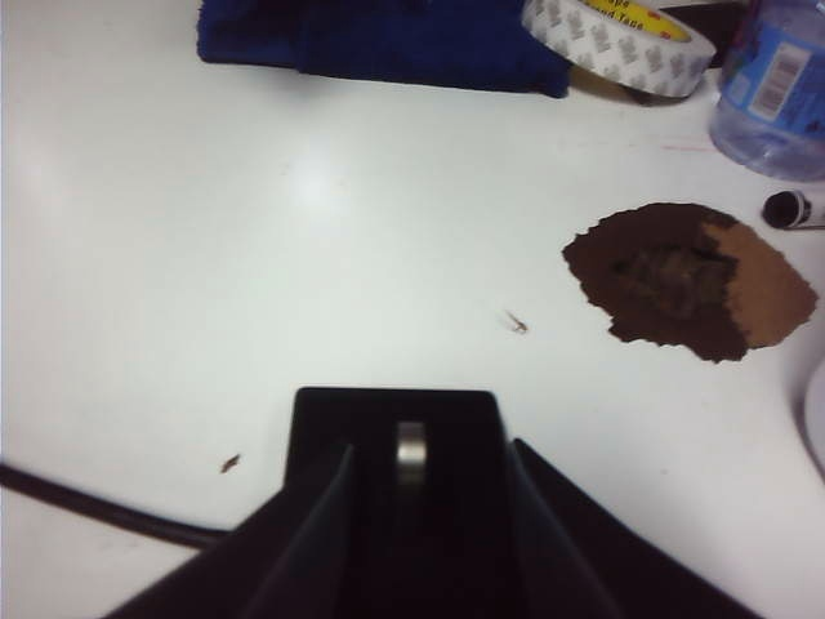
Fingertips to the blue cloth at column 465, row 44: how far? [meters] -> 0.246 m
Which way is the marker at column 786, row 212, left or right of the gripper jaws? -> right
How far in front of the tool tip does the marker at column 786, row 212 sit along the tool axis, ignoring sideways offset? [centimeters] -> 13.5 cm
